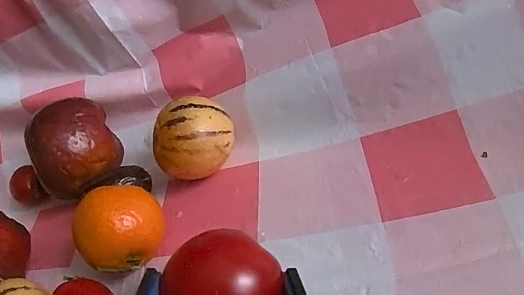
Pushing the orange near <117, 223> to the glossy dark red fruit near <27, 190> moves it, in depth from the camera, farther
Vertical direction of the red tomato near <219, 288> from the yellow fruit near <193, 134> in the frame: down
Moving the orange near <117, 223> over to the glossy dark red fruit near <27, 190> requires a horizontal shift in the frame to the left.
